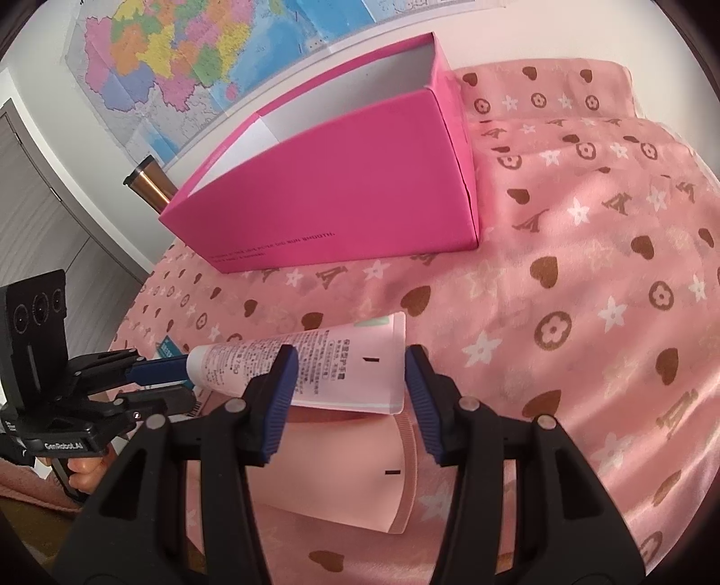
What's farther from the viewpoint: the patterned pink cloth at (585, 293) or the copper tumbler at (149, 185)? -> copper tumbler
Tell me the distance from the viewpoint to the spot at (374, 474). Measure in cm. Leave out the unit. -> 10.3
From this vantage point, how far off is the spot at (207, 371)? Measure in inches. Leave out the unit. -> 6.0
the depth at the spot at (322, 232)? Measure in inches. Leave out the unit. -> 7.6
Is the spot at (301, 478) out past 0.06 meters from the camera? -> Yep
